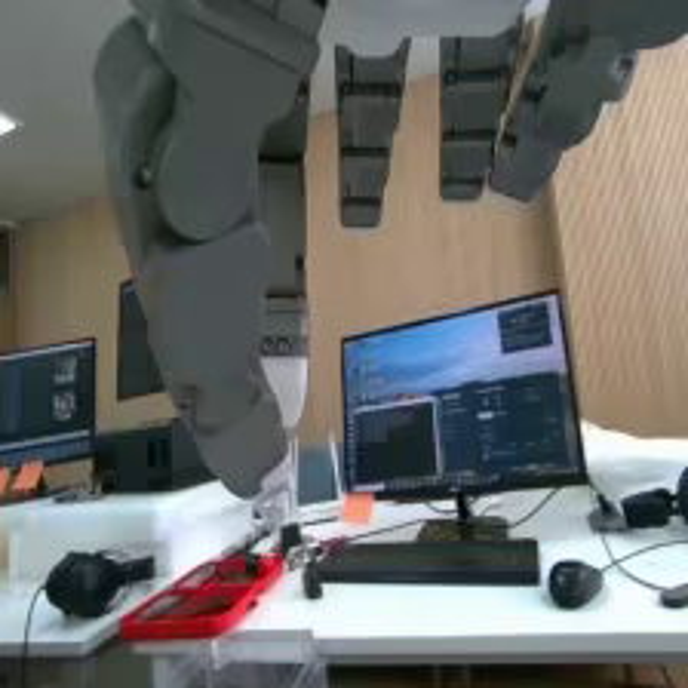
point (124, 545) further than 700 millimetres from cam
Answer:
yes
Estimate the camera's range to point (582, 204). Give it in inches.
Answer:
91.1 inches
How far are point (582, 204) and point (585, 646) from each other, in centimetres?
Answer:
221.1 centimetres
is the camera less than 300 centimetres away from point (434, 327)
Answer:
yes
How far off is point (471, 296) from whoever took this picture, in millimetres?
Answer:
2609 millimetres
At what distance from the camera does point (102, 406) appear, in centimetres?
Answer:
311.4 centimetres
